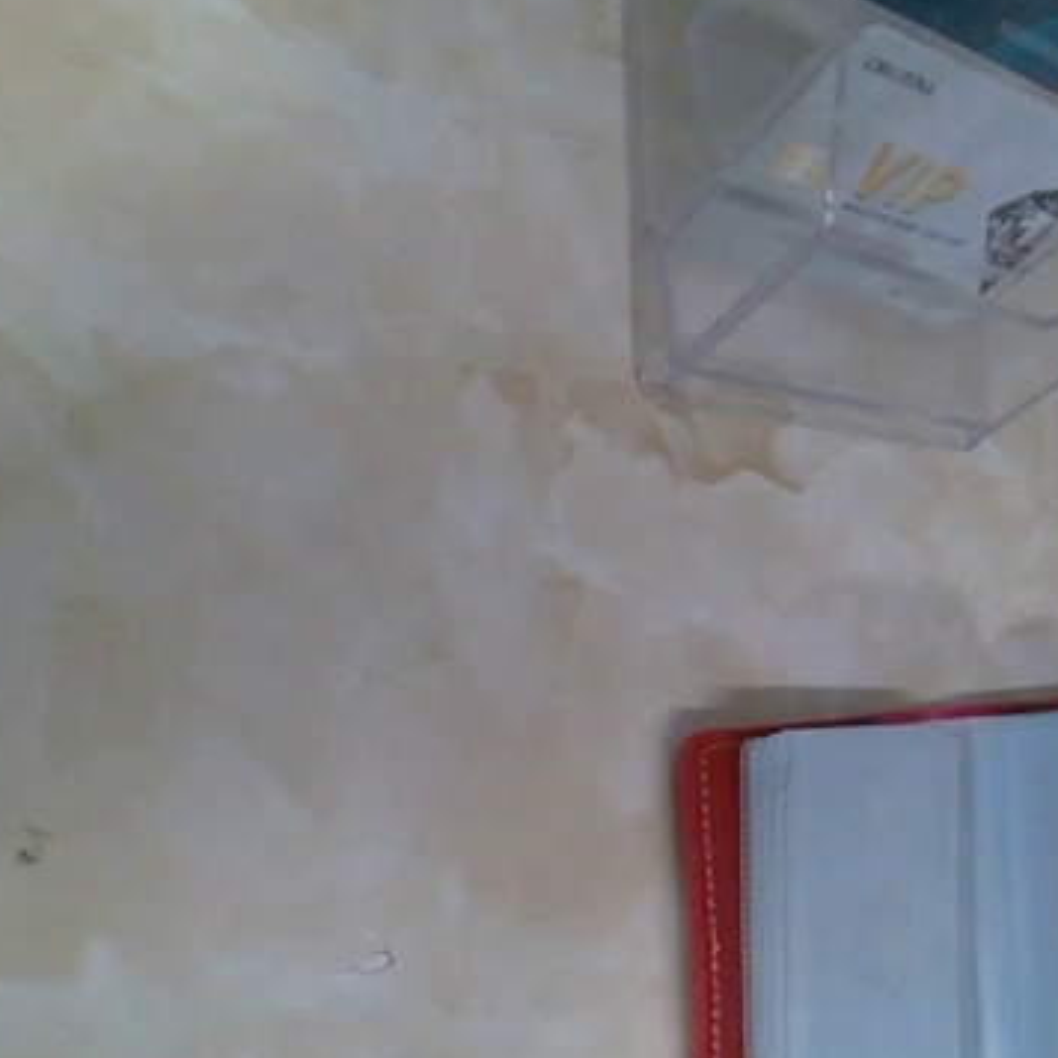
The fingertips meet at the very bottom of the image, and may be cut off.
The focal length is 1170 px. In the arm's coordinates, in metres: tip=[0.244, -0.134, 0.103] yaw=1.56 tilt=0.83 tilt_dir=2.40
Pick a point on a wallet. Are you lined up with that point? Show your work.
Wallet: at (931, 893)
Going straight down, the gripper lands at: (139, 928)
Offset right in the picture ≈ 0.163 m
Offset up in the picture ≈ -0.001 m
Picture right, in the arm's axes = (cos(yaw), sin(yaw)) = (cos(1.56), sin(1.56)) = (0.011, 1.000)
Picture up, in the arm's axes = (-sin(yaw), cos(yaw)) = (-1.000, 0.011)
Move = offset right × picture right + offset up × picture up = 0.163 × (0.011, 1.000) + (-0.001) × (-1.000, 0.011) = (0.003, 0.163) m
New position = tip + move = (0.244, -0.134) + (0.003, 0.163) = (0.247, 0.029) m
Length of the move = √(0.003² + 0.163²) = 0.163 m
Lined up (within 0.02 m)? 0.163 ≥ 0.02, so no
